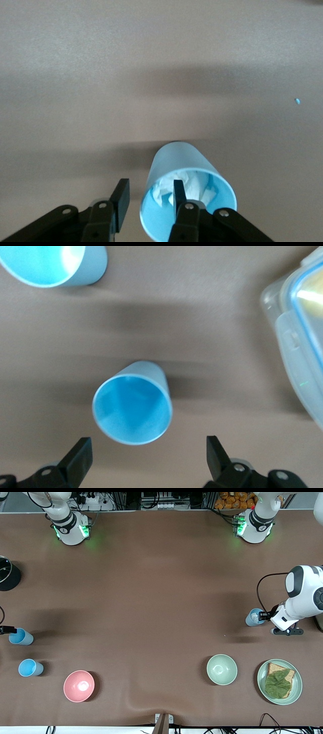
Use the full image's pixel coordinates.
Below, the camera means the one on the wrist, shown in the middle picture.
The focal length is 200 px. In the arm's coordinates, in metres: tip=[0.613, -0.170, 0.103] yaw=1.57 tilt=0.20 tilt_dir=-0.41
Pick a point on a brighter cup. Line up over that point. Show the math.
Brighter cup: pixel (132, 406)
Where the gripper would land: (160, 388)
Error right in the image: about -0.035 m
Error up in the image: about -0.017 m
Image right, in the arm's axes = (cos(yaw), sin(yaw)) = (cos(1.57), sin(1.57)) = (0.001, 1.000)
Image up, in the arm's axes = (-sin(yaw), cos(yaw)) = (-1.000, 0.001)
Move = error right * image right + error up * image up = -0.035 * (0.001, 1.000) + (-0.017) * (-1.000, 0.001) = (0.017, -0.035) m
New position = tip + move = (0.613, -0.170) + (0.017, -0.035) = (0.630, -0.205) m
Distance to move = sqrt(0.017^2 + (-0.035)^2) = 0.039 m
Already lined up (within 0.02 m)? 0.039 >= 0.02, so no
